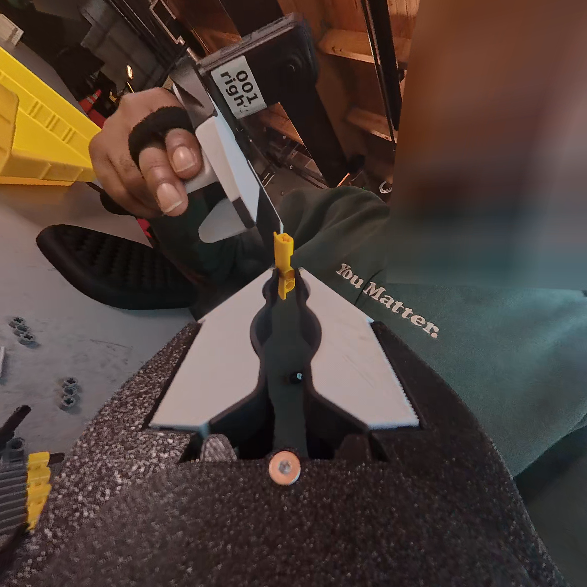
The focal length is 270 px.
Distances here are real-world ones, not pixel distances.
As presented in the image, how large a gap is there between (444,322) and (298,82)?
243 mm

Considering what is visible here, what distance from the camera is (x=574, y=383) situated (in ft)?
0.710

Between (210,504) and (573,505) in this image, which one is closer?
(210,504)

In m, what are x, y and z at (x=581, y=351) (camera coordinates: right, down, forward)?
(0.246, 0.050, 0.229)

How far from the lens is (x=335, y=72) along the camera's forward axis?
4.052 meters

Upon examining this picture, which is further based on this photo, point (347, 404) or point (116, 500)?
point (347, 404)

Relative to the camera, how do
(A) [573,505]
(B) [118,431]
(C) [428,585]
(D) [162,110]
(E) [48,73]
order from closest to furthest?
(C) [428,585] → (B) [118,431] → (D) [162,110] → (A) [573,505] → (E) [48,73]

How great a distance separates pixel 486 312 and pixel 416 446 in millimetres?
250

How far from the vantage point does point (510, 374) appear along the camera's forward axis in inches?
8.95

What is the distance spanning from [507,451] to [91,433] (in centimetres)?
27.3

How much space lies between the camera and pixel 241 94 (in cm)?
22.4

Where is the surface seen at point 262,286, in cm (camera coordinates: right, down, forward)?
(-1.4, -0.3, 11.6)

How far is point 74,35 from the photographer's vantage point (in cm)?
360.6

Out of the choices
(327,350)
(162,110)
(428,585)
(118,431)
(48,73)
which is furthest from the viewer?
(48,73)

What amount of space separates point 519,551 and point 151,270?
385mm

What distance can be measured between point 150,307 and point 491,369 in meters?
0.349

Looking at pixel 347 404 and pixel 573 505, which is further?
pixel 573 505

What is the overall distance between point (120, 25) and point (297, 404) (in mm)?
6683

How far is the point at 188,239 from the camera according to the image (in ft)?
1.115

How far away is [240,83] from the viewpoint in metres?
0.216

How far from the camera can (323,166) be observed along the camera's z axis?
4.818m

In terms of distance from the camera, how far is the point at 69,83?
3.043 metres

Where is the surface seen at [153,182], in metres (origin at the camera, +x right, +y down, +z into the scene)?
(-0.079, -0.062, 0.152)
